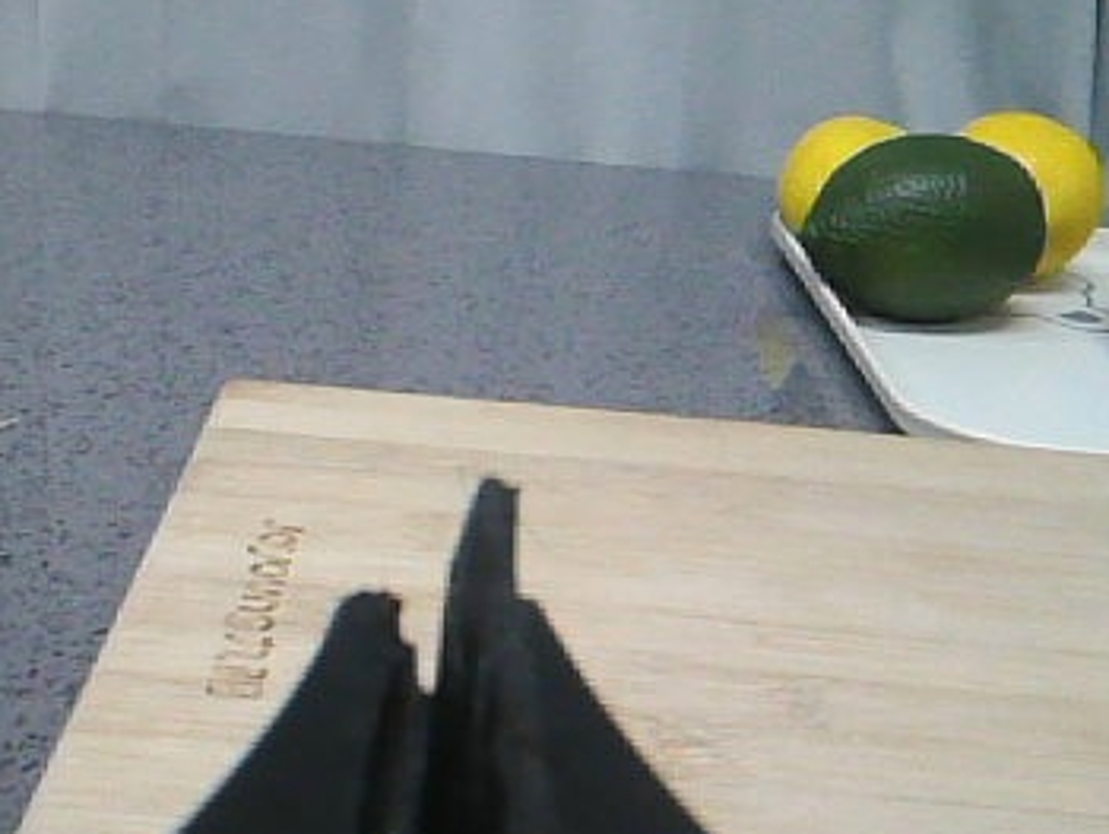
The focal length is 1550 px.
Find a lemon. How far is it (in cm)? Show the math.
Pixel: (1056, 153)
Edges: (1015, 113), (1083, 246)
Apparent span = sqrt((1083 - 1015)^2 + (246 - 113)^2) = 149 px
True span ≈ 5.9 cm
Depth = focal length * true span / apparent span = 1550 * 5.9 / 149 = 61.4 cm
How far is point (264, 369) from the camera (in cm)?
46.5
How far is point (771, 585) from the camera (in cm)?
32.7
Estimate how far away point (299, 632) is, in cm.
29.1
